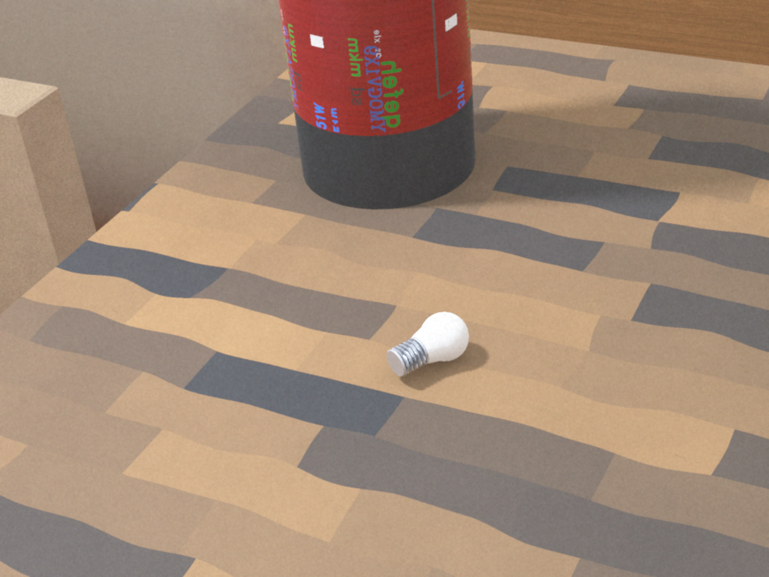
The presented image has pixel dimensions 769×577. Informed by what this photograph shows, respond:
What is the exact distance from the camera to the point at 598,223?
559 mm

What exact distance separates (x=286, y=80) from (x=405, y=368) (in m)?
0.289

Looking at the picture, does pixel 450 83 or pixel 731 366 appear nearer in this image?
pixel 731 366

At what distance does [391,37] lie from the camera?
533 mm

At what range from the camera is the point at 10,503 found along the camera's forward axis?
1.450 ft

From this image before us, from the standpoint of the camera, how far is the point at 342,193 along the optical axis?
0.586 meters

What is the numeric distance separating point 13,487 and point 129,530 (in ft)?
0.176

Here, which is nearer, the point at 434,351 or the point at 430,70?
the point at 434,351

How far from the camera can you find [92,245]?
0.579 meters

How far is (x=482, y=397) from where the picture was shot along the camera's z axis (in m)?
0.468

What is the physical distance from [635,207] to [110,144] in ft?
5.236

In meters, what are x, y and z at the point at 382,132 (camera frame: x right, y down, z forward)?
(-0.001, -0.072, 0.560)

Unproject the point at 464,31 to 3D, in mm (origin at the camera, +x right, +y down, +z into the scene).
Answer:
(37, -118, 560)

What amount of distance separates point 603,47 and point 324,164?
215 millimetres

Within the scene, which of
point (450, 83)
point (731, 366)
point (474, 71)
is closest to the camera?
point (731, 366)

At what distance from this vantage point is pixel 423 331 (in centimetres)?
47.7

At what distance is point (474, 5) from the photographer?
3.010m
